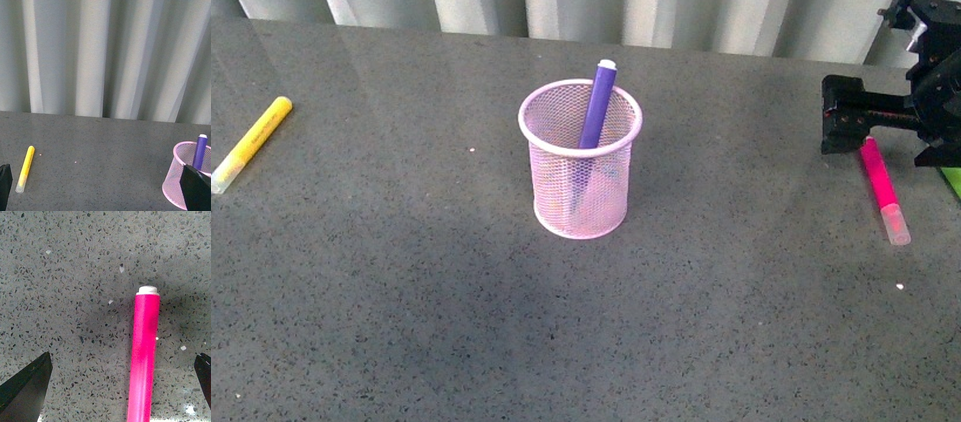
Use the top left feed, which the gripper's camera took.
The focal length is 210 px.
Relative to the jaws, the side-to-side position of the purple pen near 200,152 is 8.6 inches to the right.
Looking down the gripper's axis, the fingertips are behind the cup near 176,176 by 8.0 inches.
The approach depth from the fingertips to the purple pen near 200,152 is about 8.9 inches.
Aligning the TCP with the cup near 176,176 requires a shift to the right.
